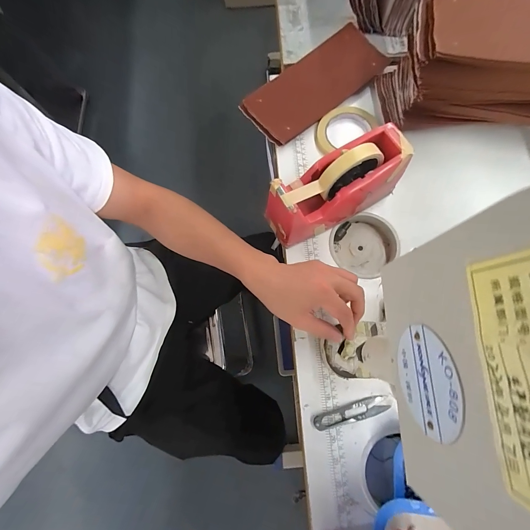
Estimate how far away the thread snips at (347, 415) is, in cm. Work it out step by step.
Edges: (312, 423), (392, 400)
True span ~ 11.3 cm
Span in the image = sqrt((392 - 312)**2 + (423 - 400)**2) = 83 px
Focal length ~ 270 px
Depth = focal length * true span / span in the image = 270 * 11.3 / 83 = 36.8 cm
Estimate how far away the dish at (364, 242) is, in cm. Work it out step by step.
Edges: (329, 245), (399, 245)
True span ~ 11.6 cm
Span in the image = 399 - 329 = 70 px
Depth = focal length * true span / span in the image = 270 * 11.6 / 70 = 44.7 cm
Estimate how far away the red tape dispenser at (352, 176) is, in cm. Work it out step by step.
Edges: (266, 221), (412, 147)
True span ~ 23.1 cm
Span in the image = sqrt((412 - 266)**2 + (221 - 147)**2) = 164 px
Depth = focal length * true span / span in the image = 270 * 23.1 / 164 = 38.0 cm
